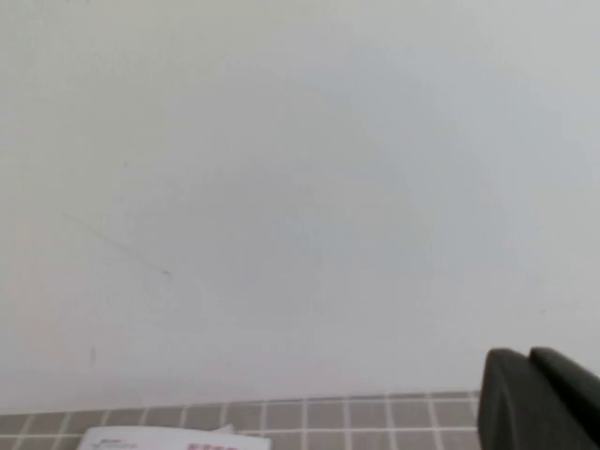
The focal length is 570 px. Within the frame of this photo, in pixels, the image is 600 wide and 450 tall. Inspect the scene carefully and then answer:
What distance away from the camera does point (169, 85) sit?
480 millimetres

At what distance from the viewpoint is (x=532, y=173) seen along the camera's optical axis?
0.512 metres

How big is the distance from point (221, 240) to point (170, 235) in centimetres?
5.1

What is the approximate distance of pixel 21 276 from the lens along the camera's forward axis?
610 mm

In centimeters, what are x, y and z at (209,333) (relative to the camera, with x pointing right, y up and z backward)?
(-9.9, -10.7, -63.4)

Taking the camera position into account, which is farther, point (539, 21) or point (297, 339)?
point (297, 339)

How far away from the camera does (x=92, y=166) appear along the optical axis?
0.528m

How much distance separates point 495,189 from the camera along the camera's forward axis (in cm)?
52.1

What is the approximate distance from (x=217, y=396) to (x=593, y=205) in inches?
17.98

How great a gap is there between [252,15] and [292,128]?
0.320ft

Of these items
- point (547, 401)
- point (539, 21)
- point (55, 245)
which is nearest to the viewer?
point (547, 401)

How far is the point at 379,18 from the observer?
44.2 centimetres

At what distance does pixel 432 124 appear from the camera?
0.487 meters

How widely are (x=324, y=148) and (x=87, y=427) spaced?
16.83 inches

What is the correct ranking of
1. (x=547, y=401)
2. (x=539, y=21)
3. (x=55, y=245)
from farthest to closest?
(x=55, y=245) → (x=539, y=21) → (x=547, y=401)

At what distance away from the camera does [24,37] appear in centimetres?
46.4

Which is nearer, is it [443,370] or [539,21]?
[539,21]

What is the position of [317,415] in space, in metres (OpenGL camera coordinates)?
(0.022, -0.206, -0.656)

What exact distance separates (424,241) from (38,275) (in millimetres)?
402

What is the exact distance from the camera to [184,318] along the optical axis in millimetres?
624

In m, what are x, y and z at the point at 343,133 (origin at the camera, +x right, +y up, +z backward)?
(0.039, 0.090, -0.494)

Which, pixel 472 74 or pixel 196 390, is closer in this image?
pixel 472 74

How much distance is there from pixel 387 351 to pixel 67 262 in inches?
14.08
